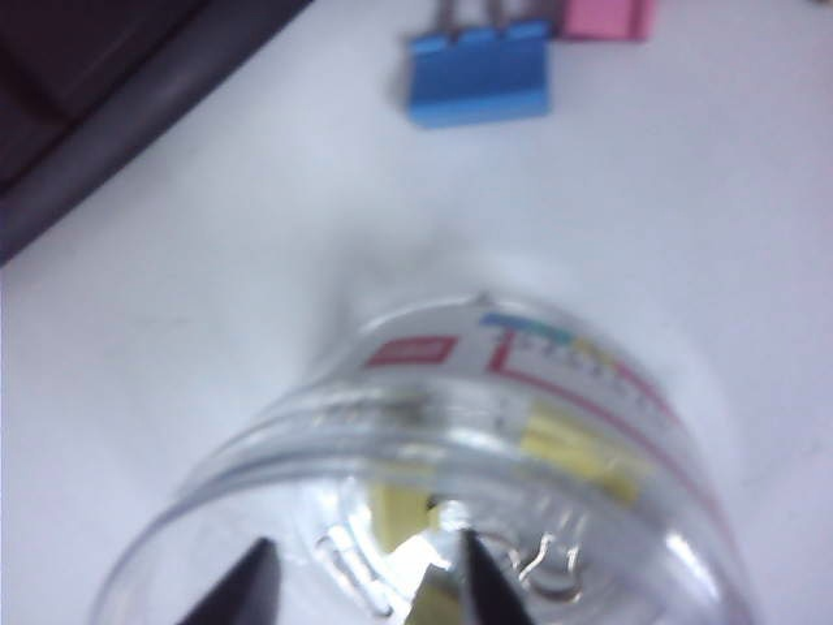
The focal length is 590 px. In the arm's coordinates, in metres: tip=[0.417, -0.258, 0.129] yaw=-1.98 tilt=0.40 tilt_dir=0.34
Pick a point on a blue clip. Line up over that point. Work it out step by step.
Blue clip: at (479, 74)
Where the gripper would land: (439, 441)
Offset right in the image ≈ 0.008 m
Offset up in the image ≈ 0.077 m
Image right, in the arm's axes = (cos(yaw), sin(yaw)) = (cos(-1.98), sin(-1.98)) = (-0.398, -0.917)
Image up, in the arm's axes = (-sin(yaw), cos(yaw)) = (0.917, -0.398)
Move = offset right × image right + offset up × image up = 0.008 × (-0.398, -0.917) + 0.077 × (0.917, -0.398) = (0.067, -0.038) m
Goal = tip + move = (0.417, -0.258) + (0.067, -0.038) = (0.484, -0.296) m
Distance to move = √(0.067² + (-0.038)²) = 0.077 m
Lined up before moving (within 0.02 m)? 0.077 ≥ 0.02, so no
